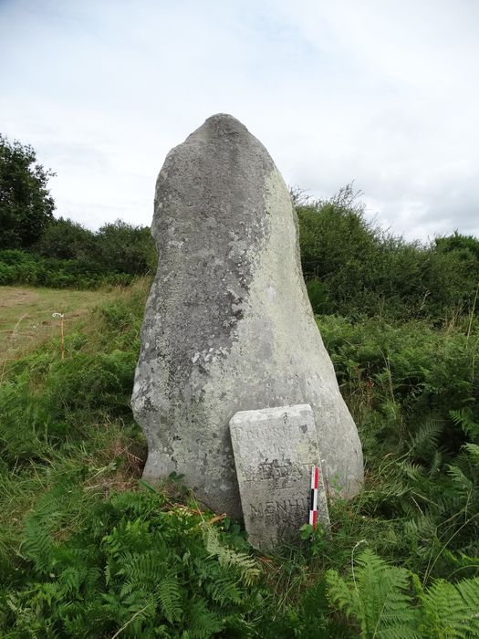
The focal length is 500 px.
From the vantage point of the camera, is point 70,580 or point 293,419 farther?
point 293,419

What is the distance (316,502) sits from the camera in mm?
2557

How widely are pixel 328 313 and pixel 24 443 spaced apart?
5.56 metres

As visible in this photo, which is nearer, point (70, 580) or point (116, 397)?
point (70, 580)

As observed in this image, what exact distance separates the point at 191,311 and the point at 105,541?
4.35ft

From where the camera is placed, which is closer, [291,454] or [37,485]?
[291,454]

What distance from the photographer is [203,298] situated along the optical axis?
3.01 m

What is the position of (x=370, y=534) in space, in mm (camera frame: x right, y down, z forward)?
(699, 1143, 2666)

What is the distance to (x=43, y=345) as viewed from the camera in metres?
7.13

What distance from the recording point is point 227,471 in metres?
2.79

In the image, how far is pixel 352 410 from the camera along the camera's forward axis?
402 cm

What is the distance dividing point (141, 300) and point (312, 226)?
133 inches

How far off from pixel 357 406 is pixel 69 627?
274 cm

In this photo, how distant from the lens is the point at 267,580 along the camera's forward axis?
7.85 ft

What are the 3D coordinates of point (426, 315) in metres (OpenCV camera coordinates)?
(3.27, -0.07, 8.77)

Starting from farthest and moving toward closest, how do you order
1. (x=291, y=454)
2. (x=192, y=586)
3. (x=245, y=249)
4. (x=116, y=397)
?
(x=116, y=397) > (x=245, y=249) > (x=291, y=454) > (x=192, y=586)

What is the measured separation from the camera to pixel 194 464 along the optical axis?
2.84 m

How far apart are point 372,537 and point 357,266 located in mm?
6601

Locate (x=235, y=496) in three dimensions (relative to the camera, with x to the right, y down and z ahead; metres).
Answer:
(-0.02, 0.99, 2.81)

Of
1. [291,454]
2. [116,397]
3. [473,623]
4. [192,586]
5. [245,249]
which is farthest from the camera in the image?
[116,397]

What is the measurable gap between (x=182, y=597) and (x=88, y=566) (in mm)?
444

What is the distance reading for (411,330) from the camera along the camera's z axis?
237 inches

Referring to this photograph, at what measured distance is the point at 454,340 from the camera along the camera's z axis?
4.69m
